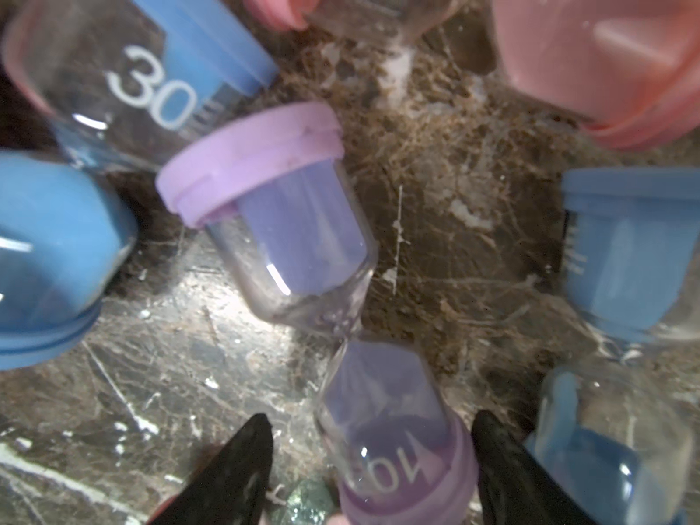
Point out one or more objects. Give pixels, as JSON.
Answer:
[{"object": "purple hourglass", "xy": [297, 236]}]

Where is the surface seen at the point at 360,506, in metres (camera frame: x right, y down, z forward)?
(0.003, 0.060, 0.078)

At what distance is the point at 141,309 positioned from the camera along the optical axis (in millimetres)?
112

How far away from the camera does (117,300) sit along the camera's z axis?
0.111 meters

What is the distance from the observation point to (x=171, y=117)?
0.066 metres

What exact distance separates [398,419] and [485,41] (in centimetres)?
10.3

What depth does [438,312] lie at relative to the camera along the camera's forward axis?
0.338ft

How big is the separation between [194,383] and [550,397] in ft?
0.418

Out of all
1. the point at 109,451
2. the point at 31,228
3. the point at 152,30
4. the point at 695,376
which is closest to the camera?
the point at 152,30

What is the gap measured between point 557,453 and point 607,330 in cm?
3.9

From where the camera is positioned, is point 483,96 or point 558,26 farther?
point 483,96

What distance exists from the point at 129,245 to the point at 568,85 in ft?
0.394

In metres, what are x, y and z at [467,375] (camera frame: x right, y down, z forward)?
(0.044, 0.040, 0.108)

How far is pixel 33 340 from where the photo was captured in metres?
0.081

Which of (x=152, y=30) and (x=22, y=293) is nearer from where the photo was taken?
(x=152, y=30)

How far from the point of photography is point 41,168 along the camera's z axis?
77 millimetres

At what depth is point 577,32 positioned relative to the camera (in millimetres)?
58

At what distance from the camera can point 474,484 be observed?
0.080m
